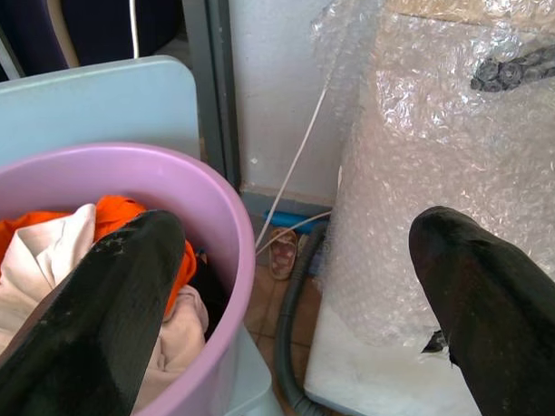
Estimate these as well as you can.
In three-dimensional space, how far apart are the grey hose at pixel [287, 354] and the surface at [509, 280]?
Straight line: 84.2 cm.

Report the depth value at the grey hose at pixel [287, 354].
I'd say 84.2 cm.

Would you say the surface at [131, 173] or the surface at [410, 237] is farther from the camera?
Farther: the surface at [131, 173]

